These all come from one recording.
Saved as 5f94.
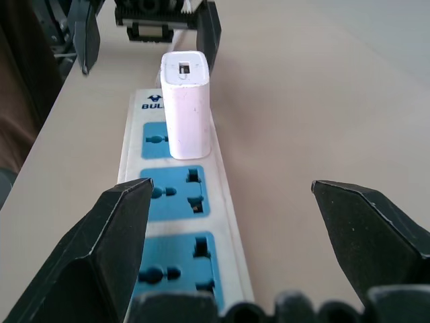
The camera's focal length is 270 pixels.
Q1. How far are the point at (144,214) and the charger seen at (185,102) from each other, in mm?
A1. 56mm

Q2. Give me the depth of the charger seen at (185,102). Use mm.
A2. 124mm

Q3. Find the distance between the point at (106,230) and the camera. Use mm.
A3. 63mm

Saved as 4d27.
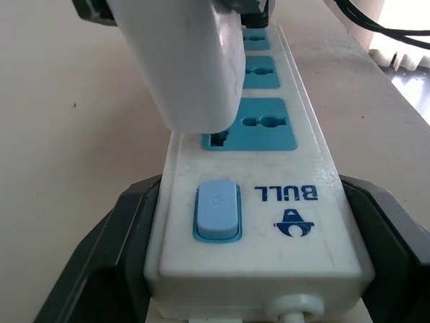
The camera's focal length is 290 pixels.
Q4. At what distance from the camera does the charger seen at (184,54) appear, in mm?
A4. 66mm

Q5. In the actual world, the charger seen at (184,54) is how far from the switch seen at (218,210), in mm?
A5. 40mm

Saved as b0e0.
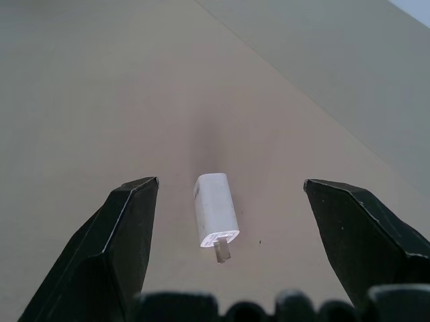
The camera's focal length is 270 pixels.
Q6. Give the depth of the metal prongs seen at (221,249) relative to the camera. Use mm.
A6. 195mm

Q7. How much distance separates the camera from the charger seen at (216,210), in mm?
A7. 189mm

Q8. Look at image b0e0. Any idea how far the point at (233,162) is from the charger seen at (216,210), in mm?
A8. 62mm

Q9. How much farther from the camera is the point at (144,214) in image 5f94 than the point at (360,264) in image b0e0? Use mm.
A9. 27mm

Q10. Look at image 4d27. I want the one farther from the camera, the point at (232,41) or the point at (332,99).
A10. The point at (332,99)

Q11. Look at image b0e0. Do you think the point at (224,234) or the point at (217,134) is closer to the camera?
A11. The point at (224,234)

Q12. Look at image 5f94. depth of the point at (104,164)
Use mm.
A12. 195mm

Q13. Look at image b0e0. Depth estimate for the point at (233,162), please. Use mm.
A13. 240mm

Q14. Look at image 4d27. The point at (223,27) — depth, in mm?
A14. 67mm

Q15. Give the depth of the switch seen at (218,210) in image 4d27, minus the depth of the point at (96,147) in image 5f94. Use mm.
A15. -131mm

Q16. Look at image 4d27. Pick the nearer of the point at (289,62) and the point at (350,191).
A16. The point at (350,191)

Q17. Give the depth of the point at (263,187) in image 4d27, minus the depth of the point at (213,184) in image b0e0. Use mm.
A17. -113mm

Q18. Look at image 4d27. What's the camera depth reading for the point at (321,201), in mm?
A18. 81mm

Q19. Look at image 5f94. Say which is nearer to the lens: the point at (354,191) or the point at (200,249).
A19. The point at (354,191)

